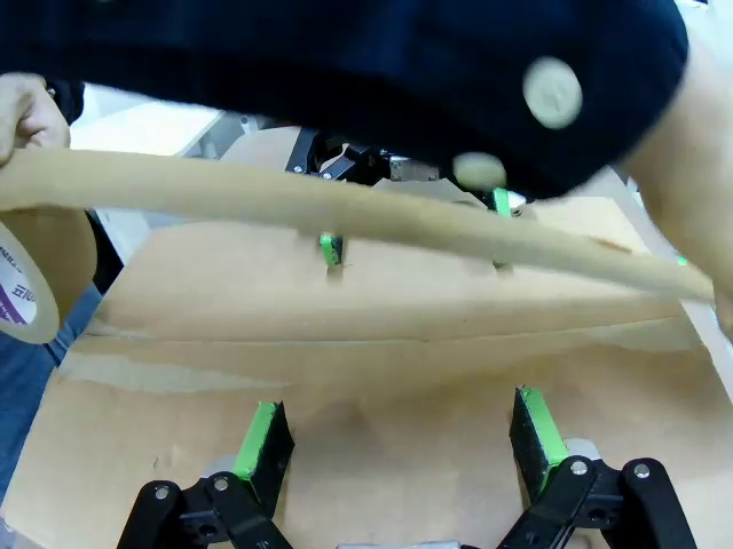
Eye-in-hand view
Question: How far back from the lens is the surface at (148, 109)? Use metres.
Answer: 1.101 m.

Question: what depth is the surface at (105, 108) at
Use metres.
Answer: 1.384 m.

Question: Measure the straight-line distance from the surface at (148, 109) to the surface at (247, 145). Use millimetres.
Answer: 737 mm.

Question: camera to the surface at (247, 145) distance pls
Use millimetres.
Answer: 680 mm.

